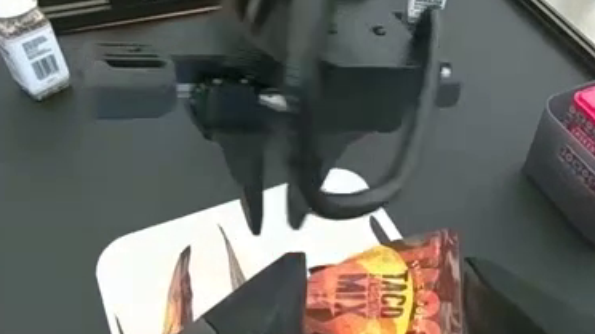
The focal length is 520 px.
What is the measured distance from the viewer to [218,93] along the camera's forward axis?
0.228 metres

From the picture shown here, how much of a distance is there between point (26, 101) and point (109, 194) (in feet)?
0.518

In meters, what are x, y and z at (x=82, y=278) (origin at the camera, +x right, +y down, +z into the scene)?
(-0.170, 0.089, 0.422)

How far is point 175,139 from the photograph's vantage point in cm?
52.2

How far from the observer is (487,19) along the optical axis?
0.681m

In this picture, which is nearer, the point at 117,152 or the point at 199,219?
the point at 199,219

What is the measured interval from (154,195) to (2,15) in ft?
0.679

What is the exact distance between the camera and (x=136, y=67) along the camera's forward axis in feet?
0.693

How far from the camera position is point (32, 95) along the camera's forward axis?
1.789 feet

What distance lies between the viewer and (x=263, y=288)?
8.5 centimetres

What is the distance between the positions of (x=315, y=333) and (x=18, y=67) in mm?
386

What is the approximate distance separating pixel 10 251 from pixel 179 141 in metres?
0.173

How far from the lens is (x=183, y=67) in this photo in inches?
8.84

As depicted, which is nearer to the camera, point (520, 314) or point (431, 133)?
point (520, 314)

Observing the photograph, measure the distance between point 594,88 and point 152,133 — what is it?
427 millimetres

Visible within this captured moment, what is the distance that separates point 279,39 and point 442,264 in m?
0.192

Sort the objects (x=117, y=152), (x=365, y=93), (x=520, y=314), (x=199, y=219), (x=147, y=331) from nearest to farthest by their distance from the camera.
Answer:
1. (x=520, y=314)
2. (x=365, y=93)
3. (x=147, y=331)
4. (x=199, y=219)
5. (x=117, y=152)

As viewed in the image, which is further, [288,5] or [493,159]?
[493,159]

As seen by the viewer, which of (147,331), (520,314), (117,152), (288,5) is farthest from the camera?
(117,152)

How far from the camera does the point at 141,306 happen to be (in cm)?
33.6

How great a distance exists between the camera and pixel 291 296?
3.33 inches

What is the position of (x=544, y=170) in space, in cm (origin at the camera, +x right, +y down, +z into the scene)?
(23.6, 0.3, 47.7)

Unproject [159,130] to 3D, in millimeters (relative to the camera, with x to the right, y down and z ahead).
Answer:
(-136, -36, 529)
